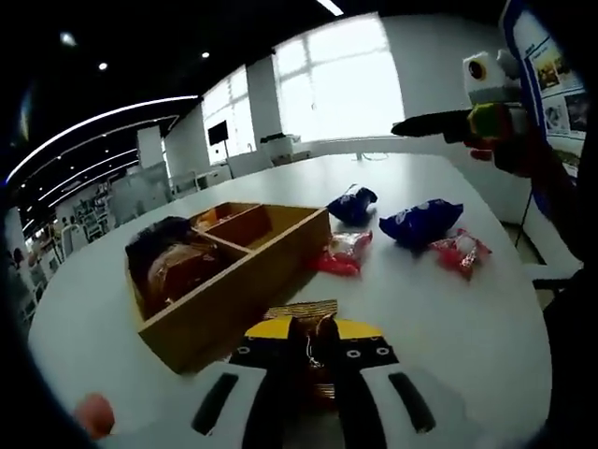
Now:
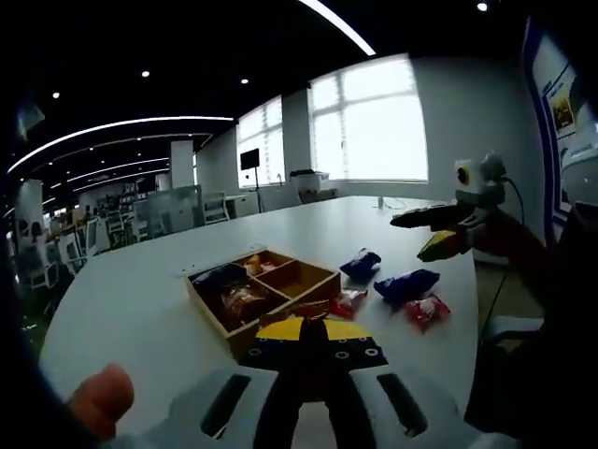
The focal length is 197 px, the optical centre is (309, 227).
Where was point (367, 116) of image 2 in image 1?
[337, 75]
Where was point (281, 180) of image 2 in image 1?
[252, 149]
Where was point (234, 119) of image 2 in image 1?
[199, 96]
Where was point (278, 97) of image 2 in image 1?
[242, 67]
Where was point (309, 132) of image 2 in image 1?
[277, 97]
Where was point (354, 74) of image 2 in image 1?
[321, 35]
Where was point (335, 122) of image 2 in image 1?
[304, 84]
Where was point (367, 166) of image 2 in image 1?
[340, 125]
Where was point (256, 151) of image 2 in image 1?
[224, 123]
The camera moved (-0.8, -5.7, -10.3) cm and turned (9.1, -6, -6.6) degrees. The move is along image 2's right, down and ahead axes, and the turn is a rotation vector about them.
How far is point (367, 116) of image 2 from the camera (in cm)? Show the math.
In image 1: (337, 75)
Lens distortion: too large to triangulate
Depth: about 222.3 cm
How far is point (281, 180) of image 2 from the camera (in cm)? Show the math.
In image 1: (252, 149)
Lens distortion: too large to triangulate
Depth: about 352.1 cm
